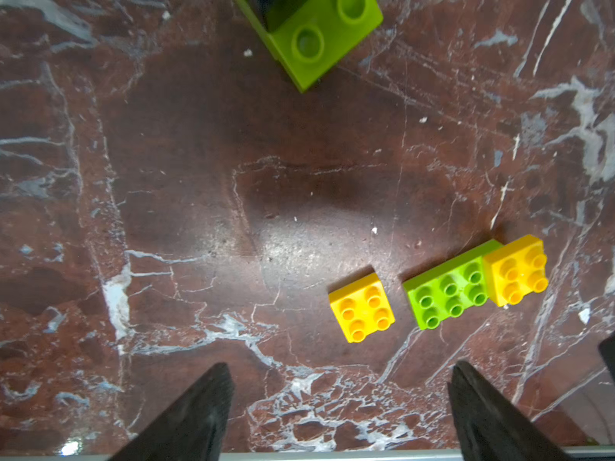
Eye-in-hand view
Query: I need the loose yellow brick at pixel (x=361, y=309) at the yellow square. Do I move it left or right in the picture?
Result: Right
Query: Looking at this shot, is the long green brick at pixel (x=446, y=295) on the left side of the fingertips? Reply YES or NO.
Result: NO
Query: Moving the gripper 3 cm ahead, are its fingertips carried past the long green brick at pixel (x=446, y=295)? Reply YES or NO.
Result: NO
